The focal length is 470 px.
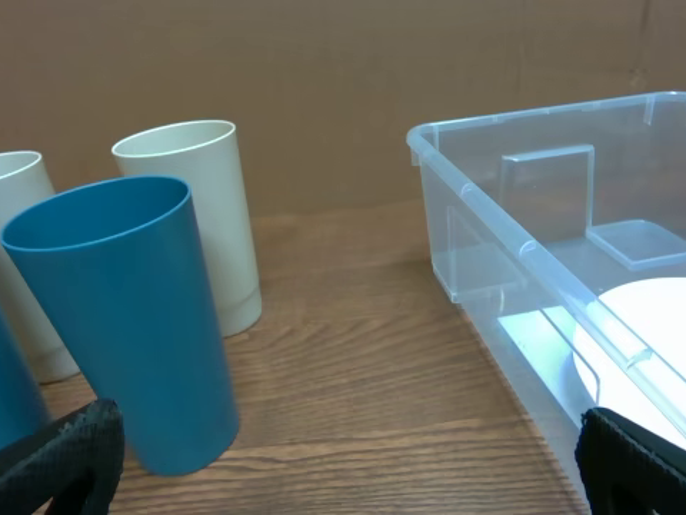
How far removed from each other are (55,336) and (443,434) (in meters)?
0.297

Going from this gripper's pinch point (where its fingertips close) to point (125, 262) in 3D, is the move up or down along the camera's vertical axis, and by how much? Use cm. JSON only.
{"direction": "up", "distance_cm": 3.2}

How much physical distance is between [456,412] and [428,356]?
0.057 metres

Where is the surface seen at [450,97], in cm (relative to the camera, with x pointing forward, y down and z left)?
(55.8, -19.3, -13.1)

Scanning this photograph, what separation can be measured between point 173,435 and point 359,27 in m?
0.450

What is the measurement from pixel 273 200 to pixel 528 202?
1.049ft

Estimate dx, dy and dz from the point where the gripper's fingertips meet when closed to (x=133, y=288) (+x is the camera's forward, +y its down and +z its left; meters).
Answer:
(0.123, -0.020, 0.099)

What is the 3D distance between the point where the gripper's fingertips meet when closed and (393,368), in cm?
25.8

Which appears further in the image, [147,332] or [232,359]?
[232,359]

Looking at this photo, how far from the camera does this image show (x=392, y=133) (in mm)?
577

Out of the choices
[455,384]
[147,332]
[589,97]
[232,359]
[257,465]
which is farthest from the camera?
[589,97]

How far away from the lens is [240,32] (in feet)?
1.683

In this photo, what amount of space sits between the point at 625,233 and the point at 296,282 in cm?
33.8

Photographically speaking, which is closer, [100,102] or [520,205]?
[520,205]

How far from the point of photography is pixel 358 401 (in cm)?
32.1

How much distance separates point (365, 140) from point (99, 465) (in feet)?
1.741

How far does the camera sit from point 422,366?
1.121 ft

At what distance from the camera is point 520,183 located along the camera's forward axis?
0.441 metres

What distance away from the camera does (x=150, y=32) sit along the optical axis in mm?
508

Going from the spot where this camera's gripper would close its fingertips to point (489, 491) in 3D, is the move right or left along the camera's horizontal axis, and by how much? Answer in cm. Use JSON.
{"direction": "right", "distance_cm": 7.9}

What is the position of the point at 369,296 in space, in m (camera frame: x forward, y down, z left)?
(0.430, 0.036, -0.025)

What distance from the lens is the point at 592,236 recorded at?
46.4 cm

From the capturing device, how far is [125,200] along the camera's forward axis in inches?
10.96

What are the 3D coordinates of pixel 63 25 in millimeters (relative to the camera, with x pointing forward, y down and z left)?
(501, -249, 299)

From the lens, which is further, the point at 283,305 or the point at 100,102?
the point at 100,102

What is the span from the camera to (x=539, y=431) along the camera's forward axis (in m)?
0.280

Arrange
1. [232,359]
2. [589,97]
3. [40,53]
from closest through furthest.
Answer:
[232,359]
[40,53]
[589,97]
